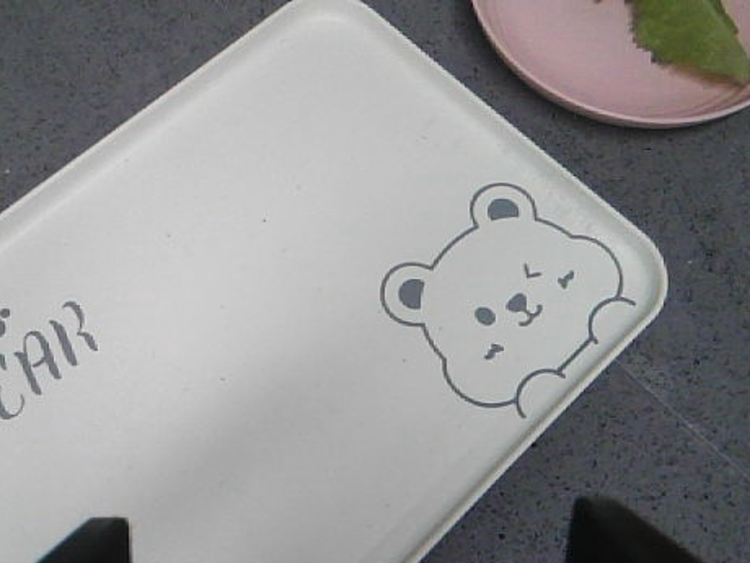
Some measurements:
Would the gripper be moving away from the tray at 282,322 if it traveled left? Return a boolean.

false

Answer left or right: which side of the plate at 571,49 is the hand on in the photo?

left

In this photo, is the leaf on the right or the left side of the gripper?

right

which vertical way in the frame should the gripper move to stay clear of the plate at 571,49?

down

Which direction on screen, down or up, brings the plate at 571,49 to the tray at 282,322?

down

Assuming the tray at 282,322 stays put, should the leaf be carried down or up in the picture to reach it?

down

